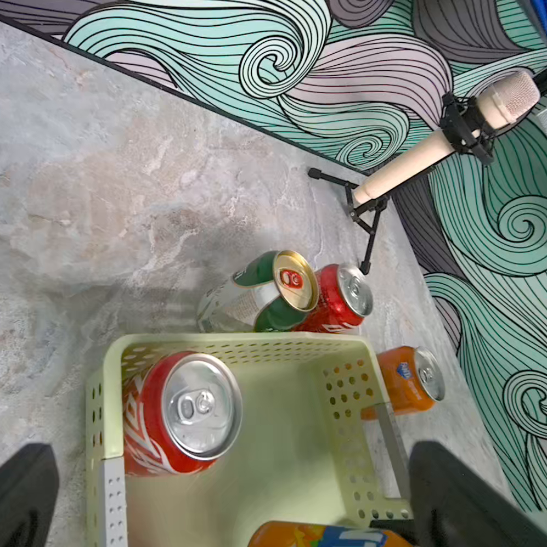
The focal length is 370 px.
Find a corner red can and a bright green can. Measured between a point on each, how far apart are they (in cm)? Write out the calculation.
Corner red can: at (181, 401), depth ~ 20.6 cm
Bright green can: at (269, 296), depth ~ 30.5 cm
Gap across the image ~ 7.3 cm
Depth gap = 30.5 - 20.6 = 9.9 cm
Distance = sqrt(gap across the image**2 + depth gap**2) = sqrt(7.3**2 + 9.9**2) = 12.3 cm
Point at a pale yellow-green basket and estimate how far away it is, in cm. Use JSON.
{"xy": [167, 525], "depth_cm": 28.0}
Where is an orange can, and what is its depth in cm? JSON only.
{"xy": [411, 372], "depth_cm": 38.0}
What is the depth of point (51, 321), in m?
0.29
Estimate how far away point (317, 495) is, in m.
0.38
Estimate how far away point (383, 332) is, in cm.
59.1
